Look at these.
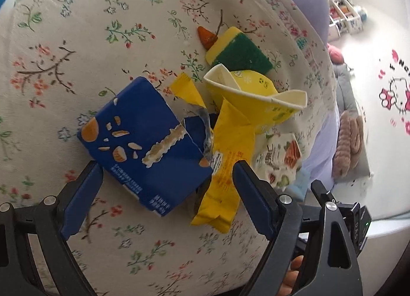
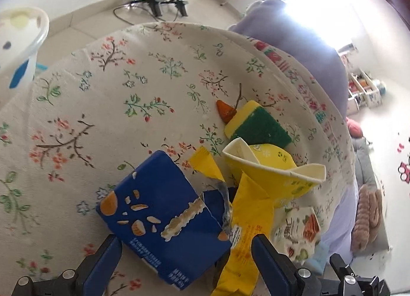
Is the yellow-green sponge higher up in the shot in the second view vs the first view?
No
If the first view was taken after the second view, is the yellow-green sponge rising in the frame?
Yes
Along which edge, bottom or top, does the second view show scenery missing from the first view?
Top
